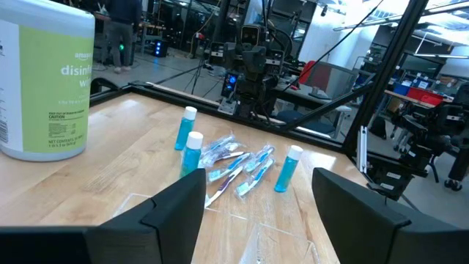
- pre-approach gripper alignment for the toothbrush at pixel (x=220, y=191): 37 mm to the left; 171 mm down
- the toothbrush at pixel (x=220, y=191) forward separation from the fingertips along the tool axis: 245 mm
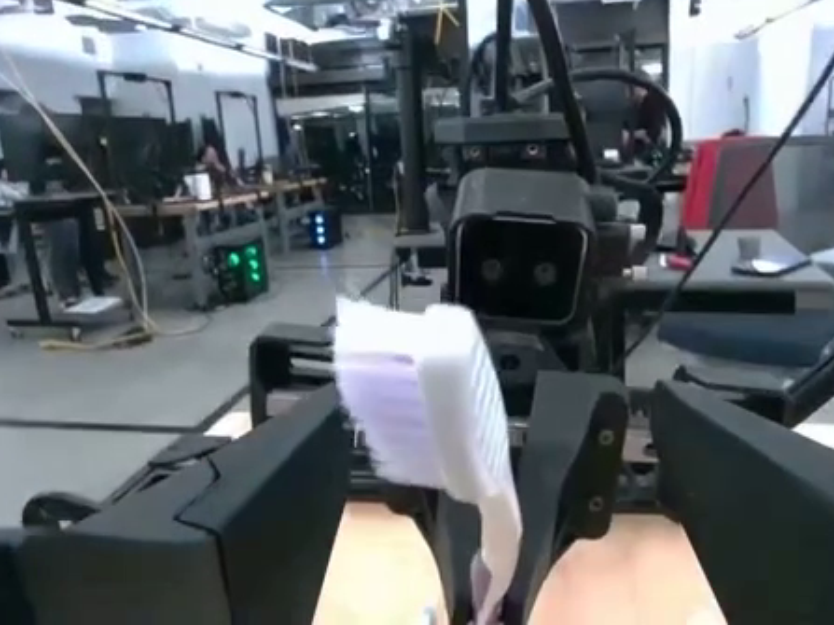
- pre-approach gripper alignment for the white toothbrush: 13 mm to the left; 26 mm up
